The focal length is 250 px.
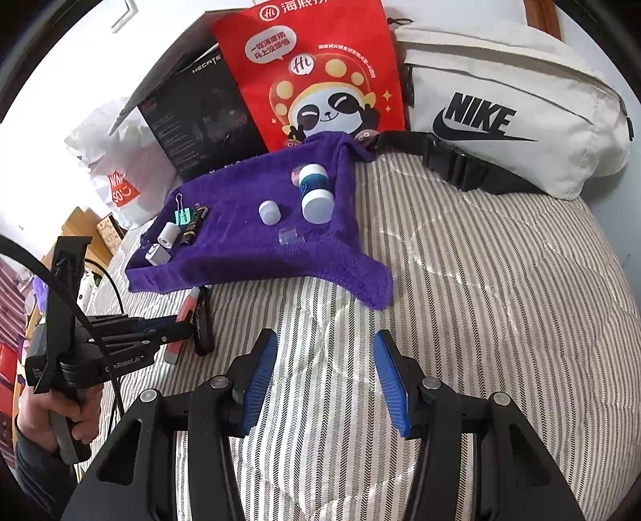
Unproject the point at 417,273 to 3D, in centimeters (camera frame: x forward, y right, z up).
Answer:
(20.0, 7.8, -0.1)

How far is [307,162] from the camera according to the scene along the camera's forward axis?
1.087 feet

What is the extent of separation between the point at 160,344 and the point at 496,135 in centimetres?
41.2

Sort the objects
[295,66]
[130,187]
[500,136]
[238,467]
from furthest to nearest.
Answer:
1. [130,187]
2. [295,66]
3. [500,136]
4. [238,467]

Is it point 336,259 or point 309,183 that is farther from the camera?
point 309,183

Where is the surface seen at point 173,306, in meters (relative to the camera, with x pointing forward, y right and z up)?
(0.264, -0.189, -0.042)

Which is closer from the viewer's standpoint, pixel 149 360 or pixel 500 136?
pixel 149 360

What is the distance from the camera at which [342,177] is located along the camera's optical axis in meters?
0.25

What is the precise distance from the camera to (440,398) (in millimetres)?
66

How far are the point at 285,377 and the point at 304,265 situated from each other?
0.314 ft

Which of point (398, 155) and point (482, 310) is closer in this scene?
point (482, 310)

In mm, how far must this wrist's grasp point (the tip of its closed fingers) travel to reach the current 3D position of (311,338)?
67

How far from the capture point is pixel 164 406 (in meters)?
0.06

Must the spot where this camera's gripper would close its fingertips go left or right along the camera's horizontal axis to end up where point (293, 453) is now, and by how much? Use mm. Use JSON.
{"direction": "left", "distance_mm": 24}

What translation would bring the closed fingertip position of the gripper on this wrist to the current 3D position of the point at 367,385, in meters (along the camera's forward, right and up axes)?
(0.030, 0.028, -0.043)

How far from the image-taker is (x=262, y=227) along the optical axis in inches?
11.34

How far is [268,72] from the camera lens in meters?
0.26

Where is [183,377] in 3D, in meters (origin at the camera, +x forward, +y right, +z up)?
(0.200, -0.142, -0.105)

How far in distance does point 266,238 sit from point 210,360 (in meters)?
0.14

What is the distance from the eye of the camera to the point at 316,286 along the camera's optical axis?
219mm

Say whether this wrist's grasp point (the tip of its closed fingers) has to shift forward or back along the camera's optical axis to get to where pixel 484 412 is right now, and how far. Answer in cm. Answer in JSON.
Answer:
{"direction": "back", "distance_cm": 6.8}

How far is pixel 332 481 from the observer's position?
12.3cm

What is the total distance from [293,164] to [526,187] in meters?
0.32

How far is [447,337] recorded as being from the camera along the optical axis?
162mm

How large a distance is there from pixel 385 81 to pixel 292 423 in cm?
40.0

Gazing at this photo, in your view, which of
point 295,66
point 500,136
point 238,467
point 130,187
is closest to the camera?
point 238,467

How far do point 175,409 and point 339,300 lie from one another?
0.515ft
